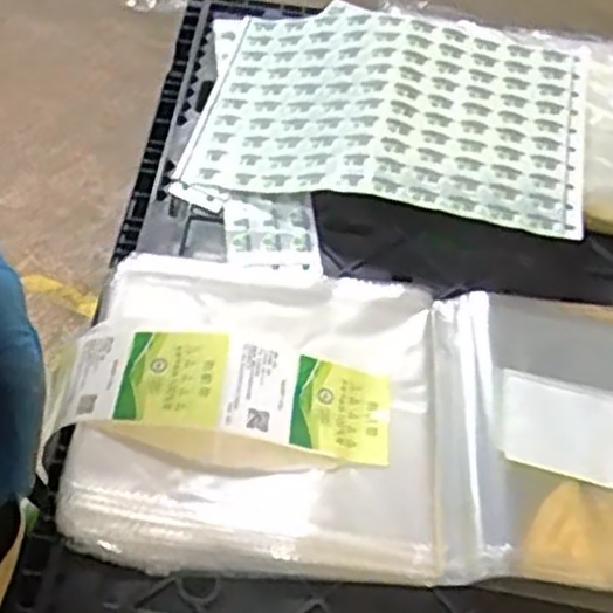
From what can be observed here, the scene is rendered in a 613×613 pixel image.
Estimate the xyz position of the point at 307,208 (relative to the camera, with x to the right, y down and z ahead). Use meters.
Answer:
(0.000, -0.069, 0.636)

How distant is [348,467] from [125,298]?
6.77 inches

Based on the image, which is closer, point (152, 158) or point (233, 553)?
point (233, 553)

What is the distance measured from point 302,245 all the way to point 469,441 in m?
0.185

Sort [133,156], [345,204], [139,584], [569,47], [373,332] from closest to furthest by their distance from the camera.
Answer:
[139,584] < [373,332] < [345,204] < [569,47] < [133,156]

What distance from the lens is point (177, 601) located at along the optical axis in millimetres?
464

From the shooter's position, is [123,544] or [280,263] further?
[280,263]

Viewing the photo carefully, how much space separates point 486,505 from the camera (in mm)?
493

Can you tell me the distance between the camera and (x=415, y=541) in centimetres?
48.2

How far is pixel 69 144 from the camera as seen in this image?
6.006 ft

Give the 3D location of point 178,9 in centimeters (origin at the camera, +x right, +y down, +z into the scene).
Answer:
(-29.5, -67.9, 204.5)

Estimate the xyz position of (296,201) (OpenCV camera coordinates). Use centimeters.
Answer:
(-0.8, -7.4, 63.8)

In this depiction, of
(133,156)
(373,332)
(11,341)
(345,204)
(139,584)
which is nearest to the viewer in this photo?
(11,341)

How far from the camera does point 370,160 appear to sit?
2.083 ft

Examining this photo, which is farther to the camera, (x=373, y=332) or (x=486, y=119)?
(x=486, y=119)

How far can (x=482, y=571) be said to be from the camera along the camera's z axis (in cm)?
47.8

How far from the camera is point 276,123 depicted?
2.227ft

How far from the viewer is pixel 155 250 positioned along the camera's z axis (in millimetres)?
597

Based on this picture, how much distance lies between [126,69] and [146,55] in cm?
5.6

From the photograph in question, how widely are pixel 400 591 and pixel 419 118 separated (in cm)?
34.7

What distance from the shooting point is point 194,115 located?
2.245 ft

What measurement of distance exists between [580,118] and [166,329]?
13.95 inches
